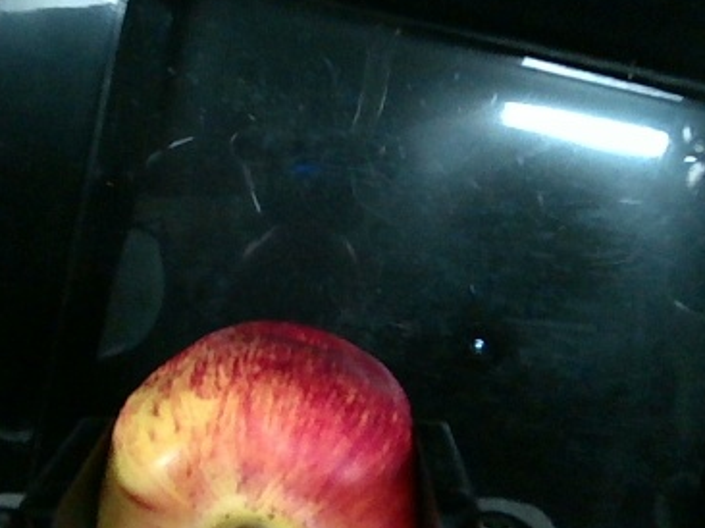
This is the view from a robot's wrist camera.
The distance from the camera to the surface at <592, 43> comes out to twenty-four centimetres.
The distance from the camera to the surface at <197, 249> comes out to twenty-six centimetres.
The distance from the camera to the apple @ <264, 498> comes out to fourteen centimetres.
The distance from the camera to the surface at <434, 345> comes out to twenty-seven centimetres.
